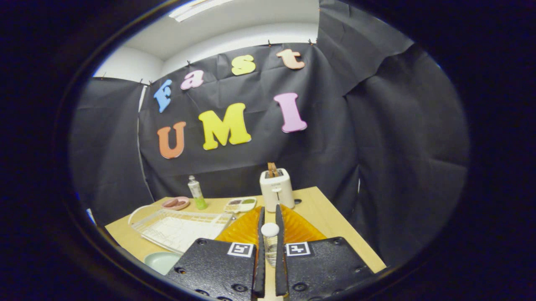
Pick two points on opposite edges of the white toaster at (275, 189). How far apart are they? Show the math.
True size ≈ 11.9 cm
Opposite edges: (261, 193), (291, 186)
Apparent size = √((291 − 261)² + (193 − 186)²) = 31 px
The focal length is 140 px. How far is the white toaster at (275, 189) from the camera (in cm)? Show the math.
Distance from the camera = focal length × true size / apparent size = 140 × 11.9 / 31 = 53.7 cm
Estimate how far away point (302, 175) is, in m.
0.792
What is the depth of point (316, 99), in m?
0.761
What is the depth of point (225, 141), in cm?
77.5
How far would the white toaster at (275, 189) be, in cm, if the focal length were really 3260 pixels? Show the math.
Distance from the camera = focal length × true size / apparent size = 3260 × 11.9 / 31 = 1251.4 cm
